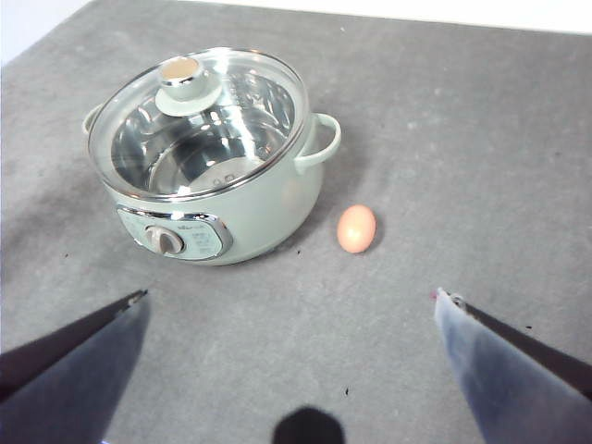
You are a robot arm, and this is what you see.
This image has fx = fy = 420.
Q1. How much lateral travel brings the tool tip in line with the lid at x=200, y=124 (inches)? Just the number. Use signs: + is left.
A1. 5

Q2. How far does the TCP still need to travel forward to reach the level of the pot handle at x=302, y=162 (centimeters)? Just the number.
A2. 29

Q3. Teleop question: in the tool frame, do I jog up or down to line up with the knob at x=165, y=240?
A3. down

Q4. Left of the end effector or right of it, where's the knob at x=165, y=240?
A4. left

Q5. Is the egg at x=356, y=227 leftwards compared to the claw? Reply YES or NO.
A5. NO

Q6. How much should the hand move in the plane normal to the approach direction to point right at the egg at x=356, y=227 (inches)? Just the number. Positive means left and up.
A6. (-2, -4)

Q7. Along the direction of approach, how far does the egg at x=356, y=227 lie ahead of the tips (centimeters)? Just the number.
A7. 31

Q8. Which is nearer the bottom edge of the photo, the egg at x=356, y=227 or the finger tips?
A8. the finger tips

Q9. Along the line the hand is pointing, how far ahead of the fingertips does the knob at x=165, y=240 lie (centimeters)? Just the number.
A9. 26

